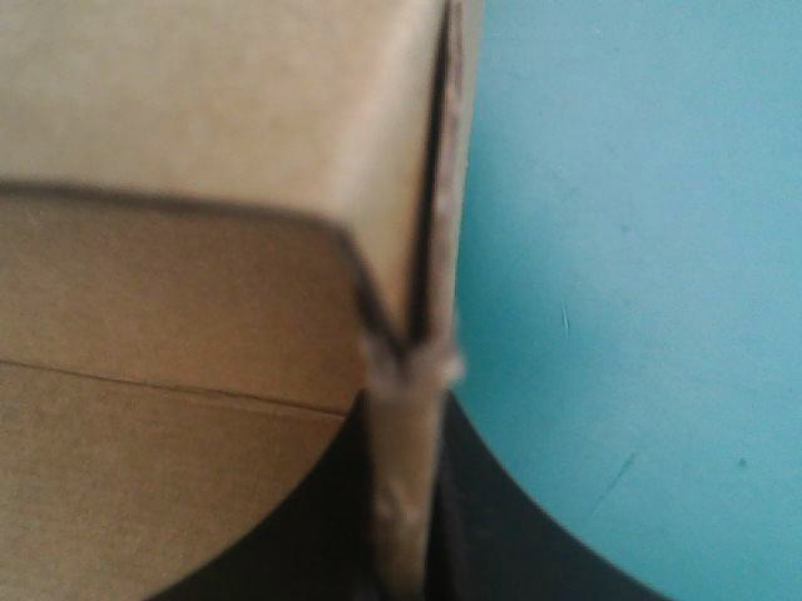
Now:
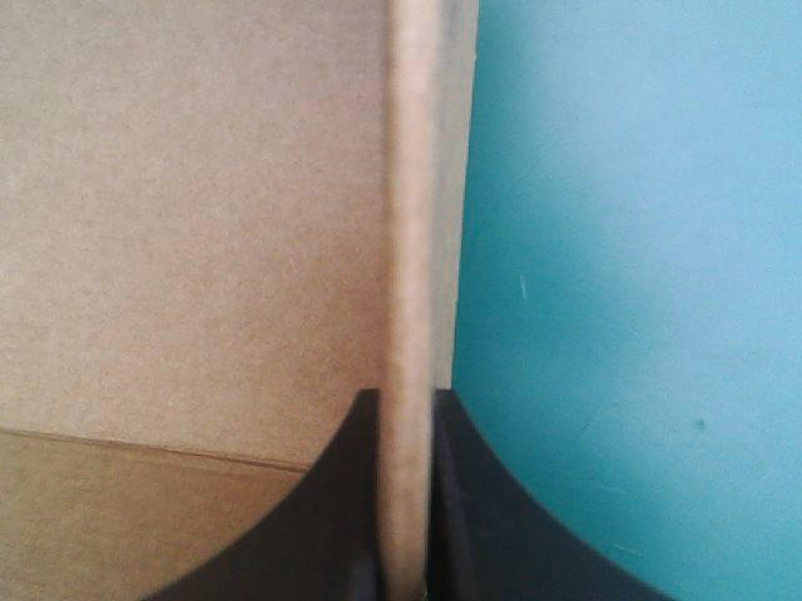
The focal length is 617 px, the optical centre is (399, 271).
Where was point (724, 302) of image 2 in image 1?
[777, 324]
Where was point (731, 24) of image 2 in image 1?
[794, 46]
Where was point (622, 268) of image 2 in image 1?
[675, 286]
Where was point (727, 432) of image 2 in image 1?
[774, 456]
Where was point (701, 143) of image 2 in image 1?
[760, 162]
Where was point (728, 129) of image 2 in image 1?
[788, 150]
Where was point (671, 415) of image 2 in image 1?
[718, 438]
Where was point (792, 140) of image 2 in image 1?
out of view
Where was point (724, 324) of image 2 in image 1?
[776, 347]
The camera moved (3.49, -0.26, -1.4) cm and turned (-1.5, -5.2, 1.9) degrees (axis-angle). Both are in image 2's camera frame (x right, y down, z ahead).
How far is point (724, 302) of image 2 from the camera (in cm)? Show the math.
In image 1: (777, 324)
Lens distortion: small
Without the rotation = (777, 324) rotated by (1.5, 5.2, -1.9) degrees = (859, 296)
Disparity in x = 859 - 724 = 135 px
Pixels from centre = 859 - 399 = 460 px
Depth = (focal length × move right - pixels from centre × move ahead) / disparity = (617 × 3.49 - 460 × (-1.4)) / 135 = (2153.33 - (-644)) / 135 = 2797.33 / 135 = 20.7 cm
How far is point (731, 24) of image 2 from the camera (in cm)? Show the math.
In image 1: (794, 46)
Lens distortion: small
Without the rotation = (794, 46) rotated by (1.5, 5.2, -1.9) degrees = (874, -3)
Disparity in x = 874 - 731 = 143 px
Pixels from centre = 874 - 399 = 475 px
Depth = (focal length × move right - pixels from centre × move ahead) / disparity = (617 × 3.49 - 475 × (-1.4)) / 143 = (2153.33 - (-665)) / 143 = 2818.33 / 143 = 19.7 cm
